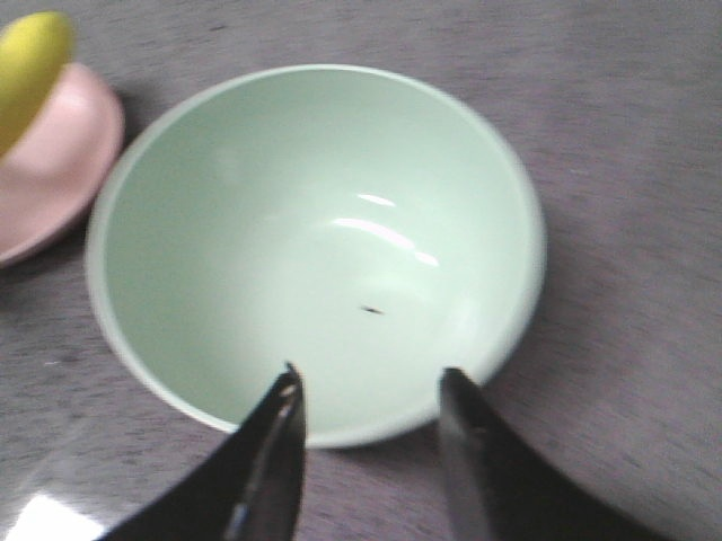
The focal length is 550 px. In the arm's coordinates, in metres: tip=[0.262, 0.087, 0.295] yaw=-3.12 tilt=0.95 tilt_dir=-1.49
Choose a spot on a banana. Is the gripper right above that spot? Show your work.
Banana: at (36, 42)
Going straight down, the gripper lands at: (400, 530)
Error right in the image: about -0.170 m
Error up in the image: about 0.220 m
Image right, in the arm's axes = (cos(yaw), sin(yaw)) = (cos(-3.12), sin(-3.12)) = (-1.000, -0.022)
Image up, in the arm's axes = (-sin(yaw), cos(yaw)) = (0.022, -1.000)
Move = error right * image right + error up * image up = -0.170 * (-1.000, -0.022) + 0.220 * (0.022, -1.000) = (0.175, -0.216) m
Target = tip + move = (0.262, 0.087) + (0.175, -0.216) = (0.437, -0.129) m
Length of the move = sqrt(0.175^2 + (-0.216)^2) = 0.278 m
Lined up (within 0.02 m)? 0.278 >= 0.02, so no
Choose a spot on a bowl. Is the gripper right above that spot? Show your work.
Bowl: at (332, 220)
Going straight down, the gripper lands at: (400, 530)
Error right in the image: about -0.030 m
Error up in the image: about 0.171 m
Image right, in the arm's axes = (cos(yaw), sin(yaw)) = (cos(-3.12), sin(-3.12)) = (-1.000, -0.022)
Image up, in the arm's axes = (-sin(yaw), cos(yaw)) = (0.022, -1.000)
Move = error right * image right + error up * image up = -0.030 * (-1.000, -0.022) + 0.171 * (0.022, -1.000) = (0.034, -0.170) m
Target = tip + move = (0.262, 0.087) + (0.034, -0.170) = (0.296, -0.083) m
Length of the move = sqrt(0.034^2 + (-0.170)^2) = 0.173 m
Lined up (within 0.02 m)? 0.173 >= 0.02, so no
